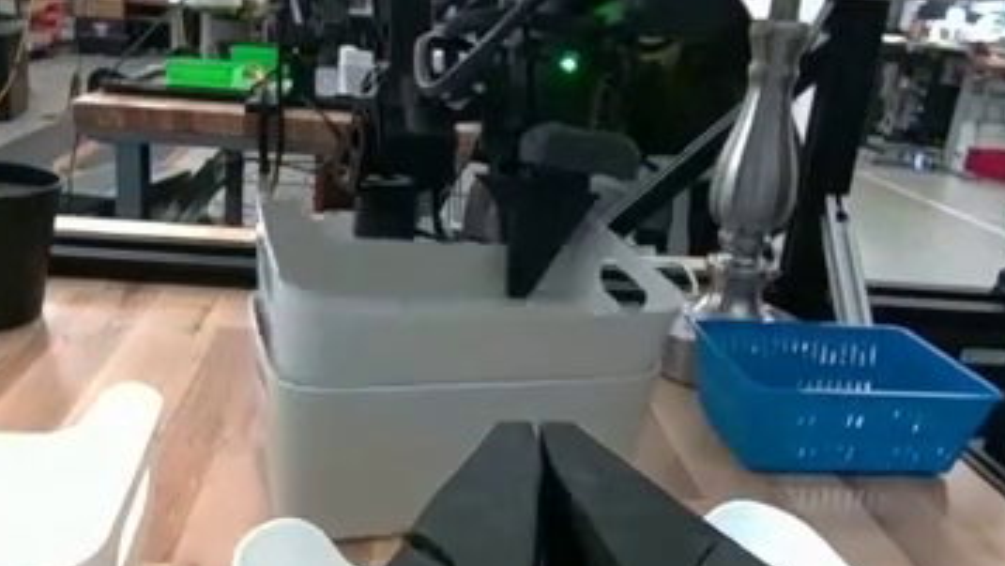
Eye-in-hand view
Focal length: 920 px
Estimate the blue basket @ [831, 398]'s real width, not how big it looks in the image. Answer in meters. Number only. 0.165
The white basket @ [367, 446] — depth? Answer in meters. Number only. 0.416
